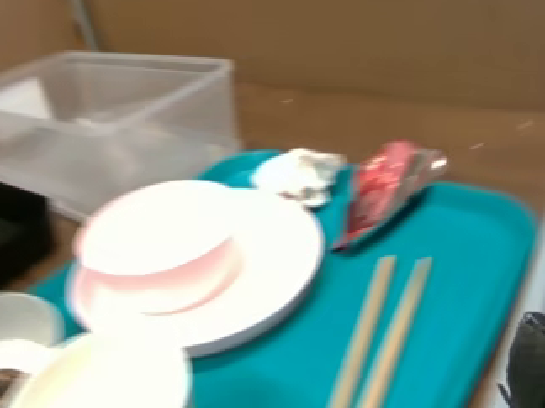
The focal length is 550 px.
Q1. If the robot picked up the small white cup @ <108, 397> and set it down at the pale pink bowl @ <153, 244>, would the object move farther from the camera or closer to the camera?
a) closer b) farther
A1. b) farther

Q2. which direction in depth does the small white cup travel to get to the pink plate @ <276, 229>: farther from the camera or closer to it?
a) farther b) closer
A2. a) farther

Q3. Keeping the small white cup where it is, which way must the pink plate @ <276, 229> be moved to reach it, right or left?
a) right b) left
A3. b) left

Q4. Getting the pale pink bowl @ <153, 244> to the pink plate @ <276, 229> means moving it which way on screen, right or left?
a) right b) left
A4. a) right

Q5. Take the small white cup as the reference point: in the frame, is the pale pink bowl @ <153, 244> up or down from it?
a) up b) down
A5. a) up

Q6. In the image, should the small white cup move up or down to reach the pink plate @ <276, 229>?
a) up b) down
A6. a) up

